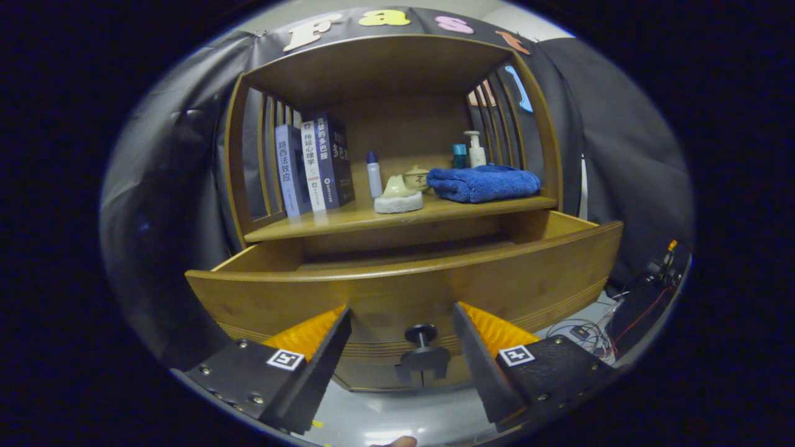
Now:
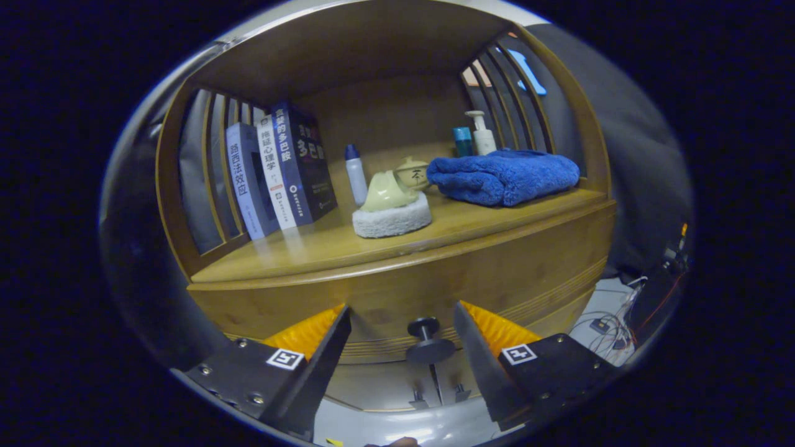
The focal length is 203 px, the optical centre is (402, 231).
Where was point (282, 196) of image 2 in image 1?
[317, 185]
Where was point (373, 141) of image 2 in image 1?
[390, 150]
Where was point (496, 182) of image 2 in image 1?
[465, 186]
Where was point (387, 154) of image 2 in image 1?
[400, 161]
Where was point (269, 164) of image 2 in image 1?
[310, 160]
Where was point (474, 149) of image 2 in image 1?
[467, 163]
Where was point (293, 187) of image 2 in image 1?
[327, 180]
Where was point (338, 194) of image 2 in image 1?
[357, 188]
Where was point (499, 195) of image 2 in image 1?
[466, 195]
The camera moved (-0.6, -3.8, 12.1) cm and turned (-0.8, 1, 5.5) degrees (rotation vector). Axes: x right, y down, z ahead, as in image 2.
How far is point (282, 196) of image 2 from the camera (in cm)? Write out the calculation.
In image 1: (317, 185)
Lens distortion: too large to triangulate
Depth by eye ~ 30.1 cm
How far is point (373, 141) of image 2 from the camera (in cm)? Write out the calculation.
In image 1: (390, 150)
Lens distortion: too large to triangulate
Depth by eye ~ 43.5 cm
